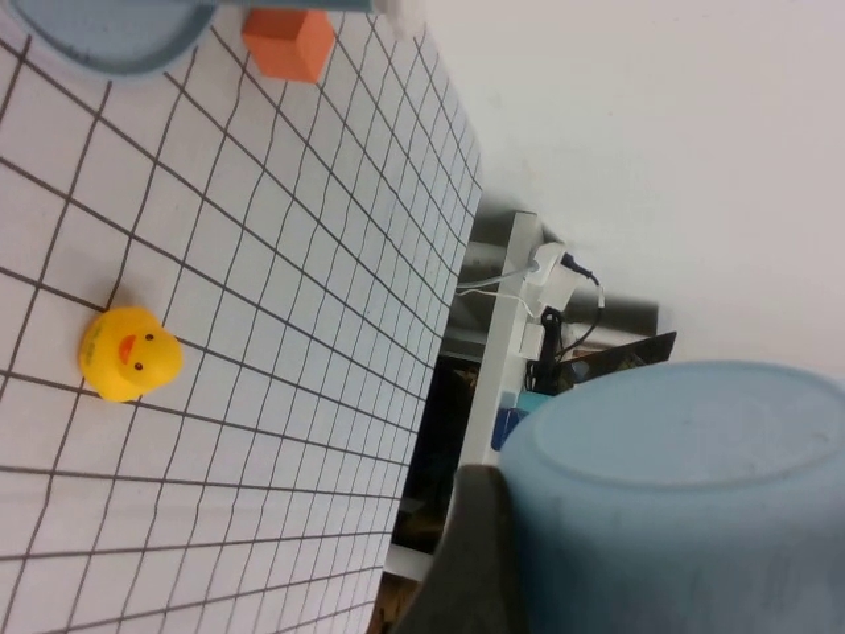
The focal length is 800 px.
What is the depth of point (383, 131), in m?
0.694
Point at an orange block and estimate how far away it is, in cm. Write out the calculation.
Location: (288, 44)
Edge pixels: (245, 45), (331, 47)
Apparent span = √((331 - 245)² + (47 - 45)²) = 86 px
Actual span ≈ 5.6 cm
Distance = focal length · actual span / apparent span = 800 · 5.6 / 86 = 52.1 cm
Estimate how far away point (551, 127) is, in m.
0.860
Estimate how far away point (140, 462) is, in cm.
45.8
